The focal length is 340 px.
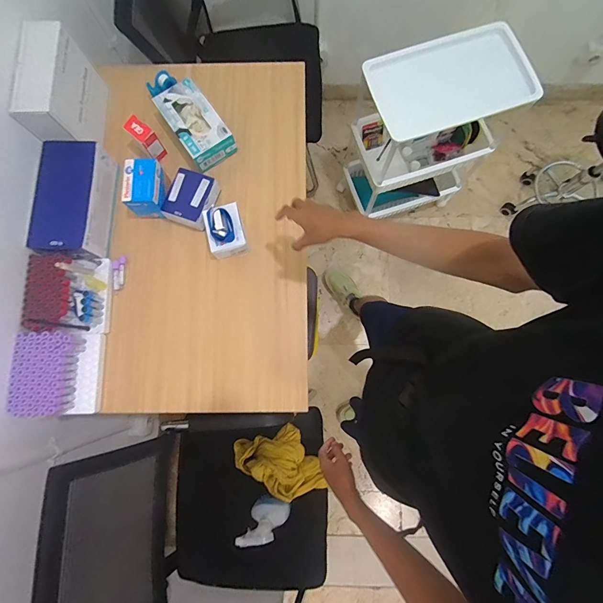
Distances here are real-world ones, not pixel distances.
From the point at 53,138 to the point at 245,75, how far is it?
1.586ft

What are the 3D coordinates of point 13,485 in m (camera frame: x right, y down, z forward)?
(-0.581, 0.371, 0.682)

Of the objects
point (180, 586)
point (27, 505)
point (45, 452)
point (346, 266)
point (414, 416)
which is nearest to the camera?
point (414, 416)

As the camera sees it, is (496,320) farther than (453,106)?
Yes

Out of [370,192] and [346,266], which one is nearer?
[370,192]

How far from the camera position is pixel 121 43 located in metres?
1.032

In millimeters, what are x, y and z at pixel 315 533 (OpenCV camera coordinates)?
(42, 689, 1004)

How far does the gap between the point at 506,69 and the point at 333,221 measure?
2.847ft

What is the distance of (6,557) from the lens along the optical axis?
24.23 inches

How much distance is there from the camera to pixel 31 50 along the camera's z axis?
68.8 cm

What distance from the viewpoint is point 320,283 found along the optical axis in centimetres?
151.9

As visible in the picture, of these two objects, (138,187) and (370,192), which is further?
(370,192)

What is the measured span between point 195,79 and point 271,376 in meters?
0.795

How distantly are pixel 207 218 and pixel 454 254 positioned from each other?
1.697 feet

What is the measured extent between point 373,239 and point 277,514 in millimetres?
801

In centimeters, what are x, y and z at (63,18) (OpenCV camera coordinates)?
(-65.6, -77.8, 93.3)

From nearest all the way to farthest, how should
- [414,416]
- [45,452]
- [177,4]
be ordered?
[414,416] < [45,452] < [177,4]

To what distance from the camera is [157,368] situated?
0.773 meters

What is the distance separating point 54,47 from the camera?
2.283 ft

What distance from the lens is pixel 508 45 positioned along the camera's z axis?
3.087ft

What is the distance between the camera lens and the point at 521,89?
965mm

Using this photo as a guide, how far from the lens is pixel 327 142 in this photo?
1588 mm

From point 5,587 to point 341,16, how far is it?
1.857m
